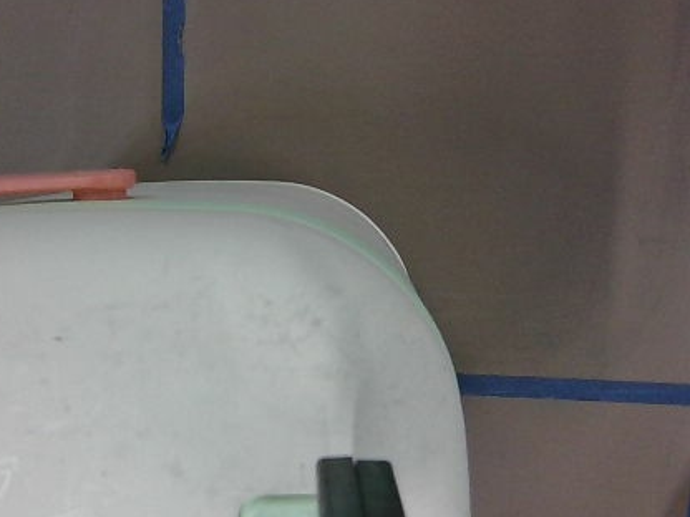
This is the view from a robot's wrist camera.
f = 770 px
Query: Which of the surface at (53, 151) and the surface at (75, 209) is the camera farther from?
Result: The surface at (53, 151).
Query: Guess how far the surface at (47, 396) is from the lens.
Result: 16.5cm.
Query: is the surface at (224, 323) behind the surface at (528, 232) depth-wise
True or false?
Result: False.
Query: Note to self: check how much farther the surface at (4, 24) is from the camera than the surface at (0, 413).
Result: 16.6cm.
